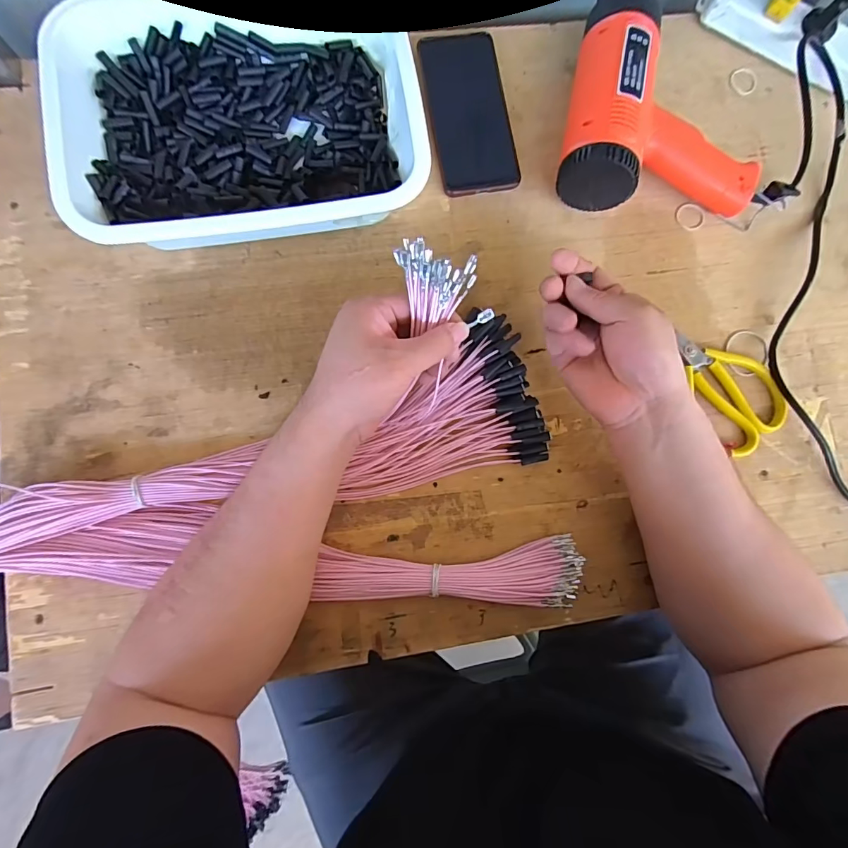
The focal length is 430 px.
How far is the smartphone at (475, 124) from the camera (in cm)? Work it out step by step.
Edge pixels: (451, 35), (483, 192)
True size parallel to the image plane ~ 15.9 cm
Size in pixels = sqrt((483 - 451)**2 + (192 - 35)**2) = 160 px
Distance = focal length * true size / size in pixels = 430 * 15.9 / 160 = 42.7 cm
